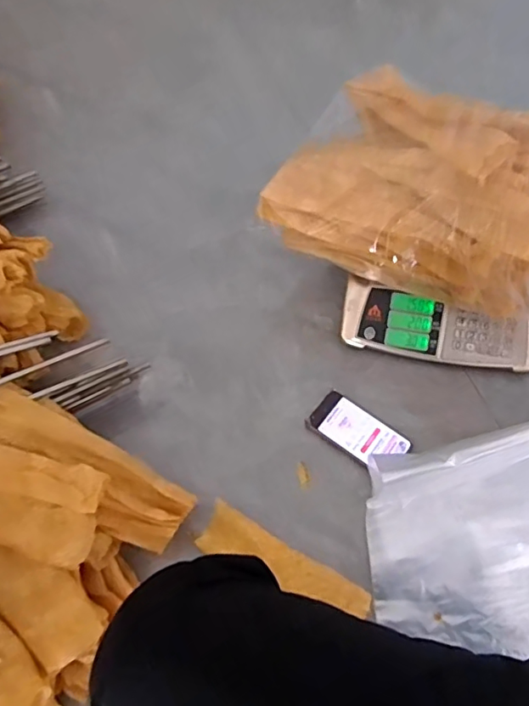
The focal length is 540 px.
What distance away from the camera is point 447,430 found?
0.837m

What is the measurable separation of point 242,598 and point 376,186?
1.891ft

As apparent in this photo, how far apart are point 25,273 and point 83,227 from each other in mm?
223

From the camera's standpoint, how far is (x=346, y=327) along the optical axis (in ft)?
2.885

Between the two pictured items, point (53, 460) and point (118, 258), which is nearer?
point (53, 460)

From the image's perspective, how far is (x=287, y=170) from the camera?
81.9 centimetres

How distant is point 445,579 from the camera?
71.1 centimetres

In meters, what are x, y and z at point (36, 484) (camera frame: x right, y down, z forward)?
(-0.263, 0.160, 0.690)

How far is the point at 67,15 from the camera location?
1.435 m

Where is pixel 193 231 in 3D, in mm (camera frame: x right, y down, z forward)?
(-115, -211, 1001)

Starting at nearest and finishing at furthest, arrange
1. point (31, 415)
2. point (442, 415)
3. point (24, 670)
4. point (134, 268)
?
1. point (24, 670)
2. point (31, 415)
3. point (442, 415)
4. point (134, 268)

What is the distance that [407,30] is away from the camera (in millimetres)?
1269

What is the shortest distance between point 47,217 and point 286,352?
48.5 centimetres

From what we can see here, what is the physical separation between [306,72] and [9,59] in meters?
0.669

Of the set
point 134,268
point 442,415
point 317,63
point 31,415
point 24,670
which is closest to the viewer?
point 24,670

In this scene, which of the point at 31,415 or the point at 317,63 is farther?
the point at 317,63

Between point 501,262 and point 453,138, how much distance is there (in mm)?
180

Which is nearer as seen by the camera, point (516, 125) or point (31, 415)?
point (516, 125)

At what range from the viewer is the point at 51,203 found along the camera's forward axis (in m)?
1.038

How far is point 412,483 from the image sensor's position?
30.08 inches

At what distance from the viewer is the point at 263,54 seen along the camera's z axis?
47.03 inches

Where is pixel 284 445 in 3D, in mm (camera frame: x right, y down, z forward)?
(36, 145, 831)

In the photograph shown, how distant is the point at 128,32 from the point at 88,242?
1.333ft
